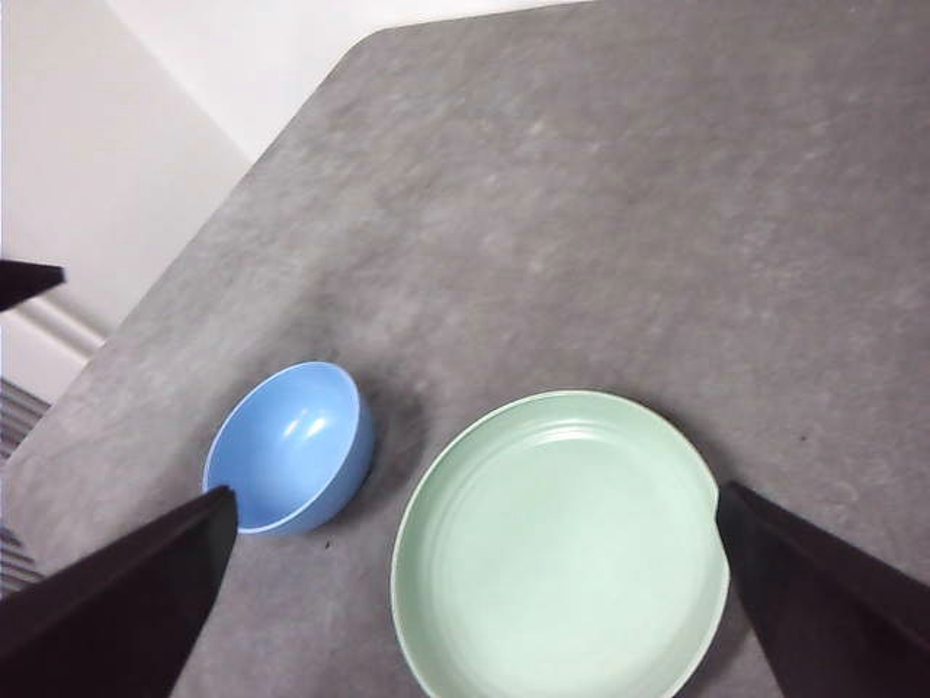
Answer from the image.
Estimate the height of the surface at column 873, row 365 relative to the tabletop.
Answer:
approximately 0.0 cm
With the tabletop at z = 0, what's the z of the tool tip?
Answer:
approximately 25.8 cm
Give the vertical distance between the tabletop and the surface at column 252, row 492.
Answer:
approximately 2.4 cm
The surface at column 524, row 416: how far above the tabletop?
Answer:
approximately 1.8 cm
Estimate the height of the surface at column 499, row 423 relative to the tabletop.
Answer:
approximately 2.1 cm
